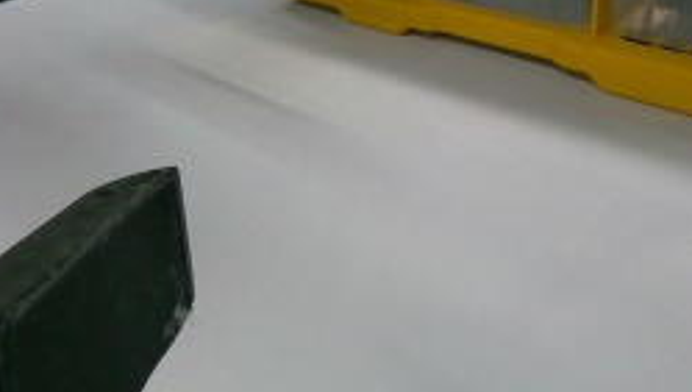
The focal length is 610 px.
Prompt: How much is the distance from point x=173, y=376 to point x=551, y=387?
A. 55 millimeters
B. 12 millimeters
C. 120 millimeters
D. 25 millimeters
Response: C.

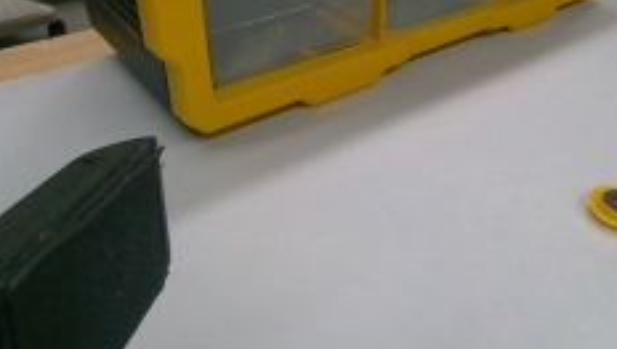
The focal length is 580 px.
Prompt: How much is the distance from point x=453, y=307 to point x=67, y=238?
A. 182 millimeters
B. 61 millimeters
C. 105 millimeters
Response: A.

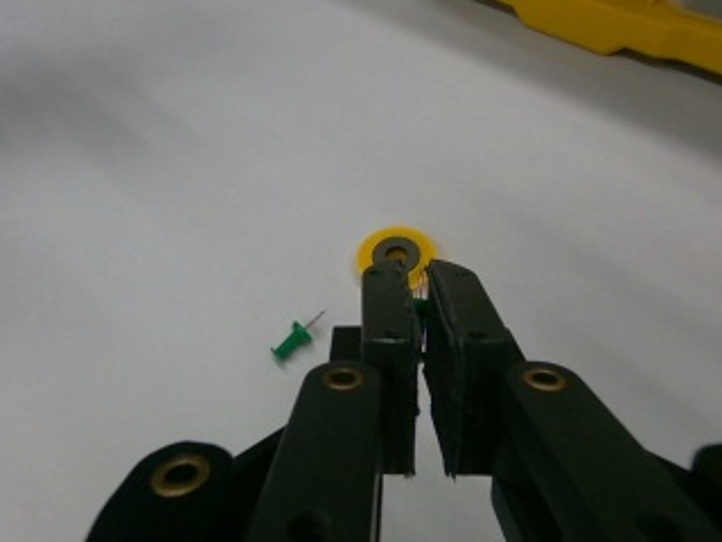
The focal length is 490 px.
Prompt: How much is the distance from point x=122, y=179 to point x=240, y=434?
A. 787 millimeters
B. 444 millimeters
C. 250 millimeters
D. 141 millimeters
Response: D.

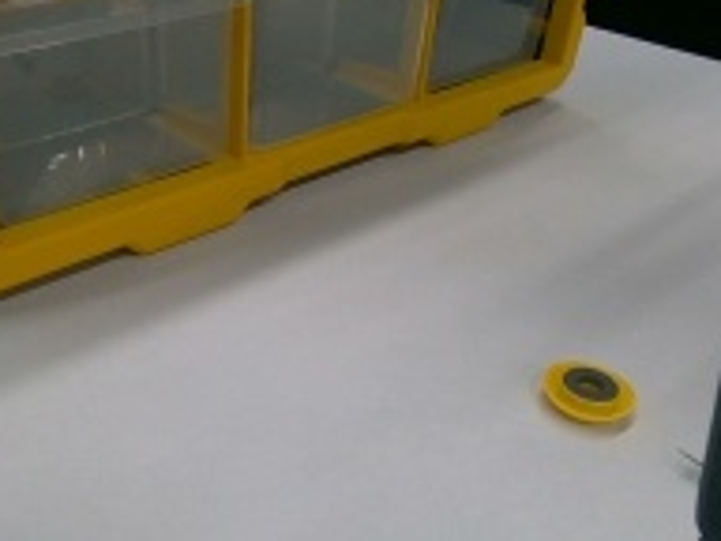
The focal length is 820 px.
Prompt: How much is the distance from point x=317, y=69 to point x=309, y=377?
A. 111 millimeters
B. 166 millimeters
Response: B.

